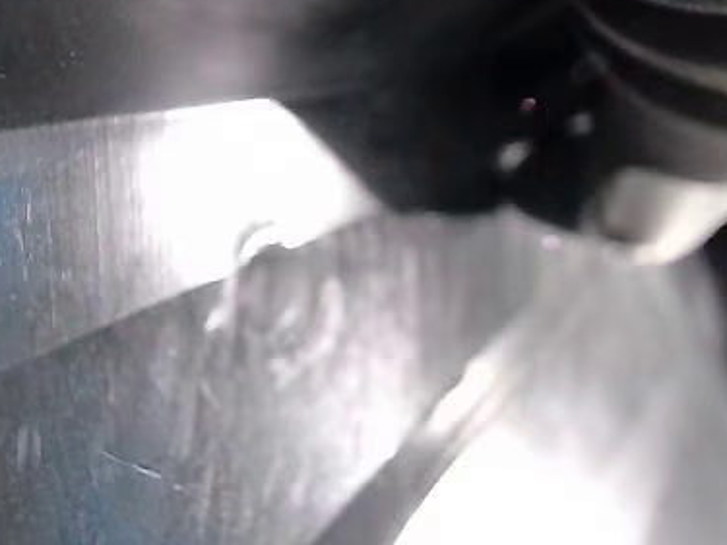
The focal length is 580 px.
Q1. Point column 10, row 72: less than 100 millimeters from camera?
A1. yes

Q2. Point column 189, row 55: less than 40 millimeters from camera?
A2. no

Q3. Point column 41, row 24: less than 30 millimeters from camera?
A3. no

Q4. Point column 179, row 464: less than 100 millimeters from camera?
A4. yes

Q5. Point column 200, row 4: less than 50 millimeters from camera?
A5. no

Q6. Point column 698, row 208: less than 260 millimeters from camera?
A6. yes

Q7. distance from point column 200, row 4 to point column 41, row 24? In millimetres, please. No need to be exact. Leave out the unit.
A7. 21

